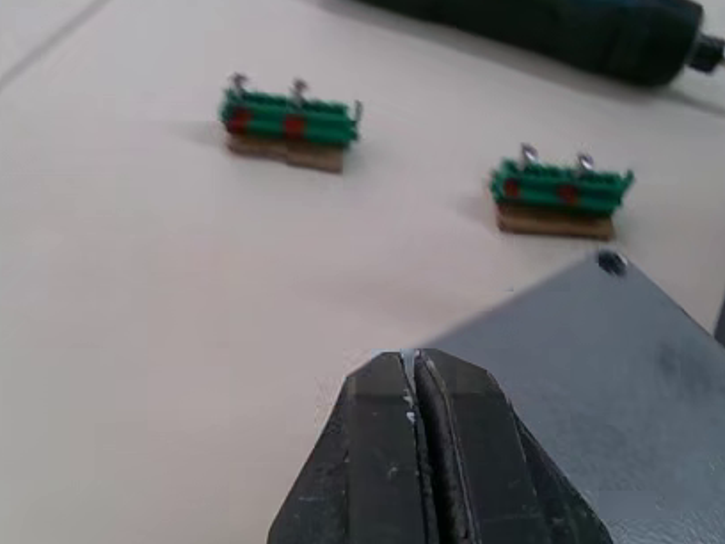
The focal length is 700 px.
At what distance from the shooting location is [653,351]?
0.437 ft

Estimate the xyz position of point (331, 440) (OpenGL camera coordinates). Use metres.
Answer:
(-0.003, -0.018, -0.074)

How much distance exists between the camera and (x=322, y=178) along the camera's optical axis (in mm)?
240

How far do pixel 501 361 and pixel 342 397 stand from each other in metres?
0.05

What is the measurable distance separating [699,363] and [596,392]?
24 mm

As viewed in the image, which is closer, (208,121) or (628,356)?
(628,356)

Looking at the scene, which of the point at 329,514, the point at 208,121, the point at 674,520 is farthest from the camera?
the point at 208,121

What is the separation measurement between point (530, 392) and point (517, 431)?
2.21 inches

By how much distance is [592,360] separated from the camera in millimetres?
130

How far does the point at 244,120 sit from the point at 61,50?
0.08m

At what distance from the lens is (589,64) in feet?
1.00

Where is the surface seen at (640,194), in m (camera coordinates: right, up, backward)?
(0.102, 0.028, -0.262)

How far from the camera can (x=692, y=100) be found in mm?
309

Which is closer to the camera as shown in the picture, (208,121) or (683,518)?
(683,518)

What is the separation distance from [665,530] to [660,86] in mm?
243

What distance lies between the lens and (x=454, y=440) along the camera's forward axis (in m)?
0.07

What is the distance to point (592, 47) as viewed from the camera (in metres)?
0.30

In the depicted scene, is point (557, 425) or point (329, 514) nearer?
point (329, 514)

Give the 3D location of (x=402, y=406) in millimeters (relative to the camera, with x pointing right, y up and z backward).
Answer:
(4, -15, -75)

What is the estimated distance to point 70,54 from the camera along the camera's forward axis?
261mm

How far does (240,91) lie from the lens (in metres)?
0.24

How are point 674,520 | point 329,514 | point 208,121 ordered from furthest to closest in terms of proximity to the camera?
point 208,121 → point 674,520 → point 329,514

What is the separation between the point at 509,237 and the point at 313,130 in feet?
0.25
